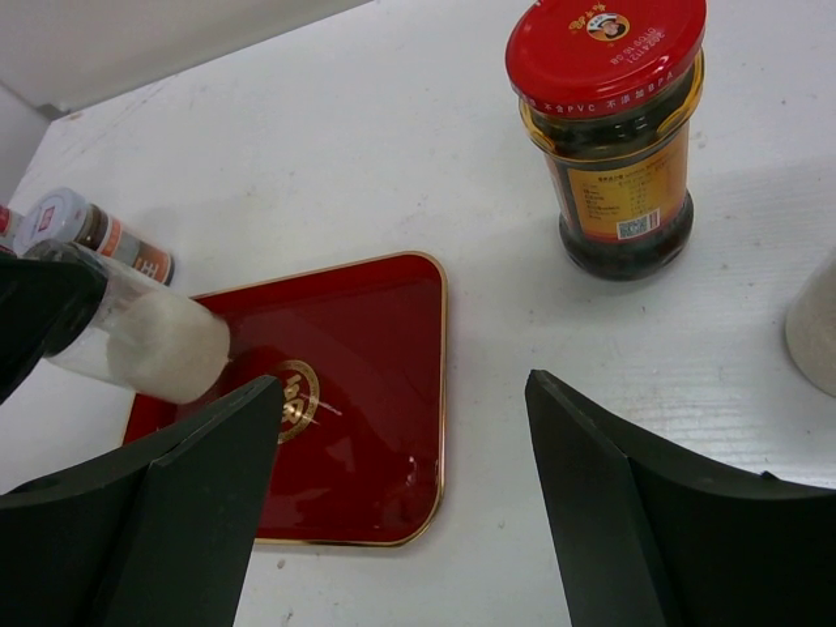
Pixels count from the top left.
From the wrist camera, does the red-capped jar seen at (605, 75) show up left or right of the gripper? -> right
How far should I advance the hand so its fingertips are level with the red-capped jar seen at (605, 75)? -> around 8.3cm
